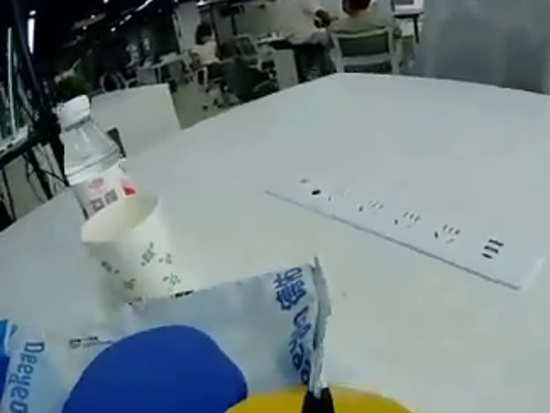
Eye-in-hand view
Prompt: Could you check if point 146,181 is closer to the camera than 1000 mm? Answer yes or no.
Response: yes

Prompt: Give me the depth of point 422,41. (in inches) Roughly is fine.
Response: 37 in

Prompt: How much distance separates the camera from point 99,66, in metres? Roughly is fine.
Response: 5.05 m

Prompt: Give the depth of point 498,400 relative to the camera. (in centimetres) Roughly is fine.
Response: 15 cm

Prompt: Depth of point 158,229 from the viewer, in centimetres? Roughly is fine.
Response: 26 cm

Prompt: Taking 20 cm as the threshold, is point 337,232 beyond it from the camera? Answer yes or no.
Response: yes

